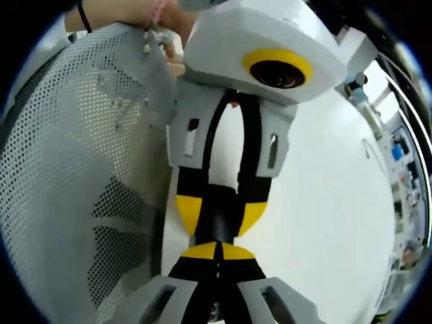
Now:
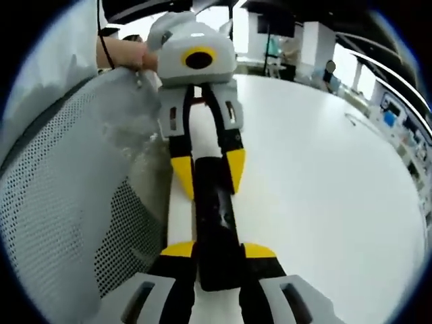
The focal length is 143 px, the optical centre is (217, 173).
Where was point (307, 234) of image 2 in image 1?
[287, 275]
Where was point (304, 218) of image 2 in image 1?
[291, 260]
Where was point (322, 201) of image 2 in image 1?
[312, 245]
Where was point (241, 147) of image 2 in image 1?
[265, 200]
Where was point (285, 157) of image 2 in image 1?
[298, 188]
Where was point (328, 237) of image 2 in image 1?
[302, 278]
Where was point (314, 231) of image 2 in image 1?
[294, 272]
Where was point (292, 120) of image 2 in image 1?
[315, 135]
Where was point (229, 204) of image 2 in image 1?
hidden
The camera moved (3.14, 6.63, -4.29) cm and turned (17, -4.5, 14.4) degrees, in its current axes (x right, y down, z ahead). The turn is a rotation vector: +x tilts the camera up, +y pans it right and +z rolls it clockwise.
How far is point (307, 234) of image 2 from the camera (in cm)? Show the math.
In image 1: (287, 275)
Lens distortion: too large to triangulate
Depth by eye ≈ 12.7 cm
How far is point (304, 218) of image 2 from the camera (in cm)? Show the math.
In image 1: (291, 260)
Lens distortion: too large to triangulate
Depth by eye ≈ 14.0 cm
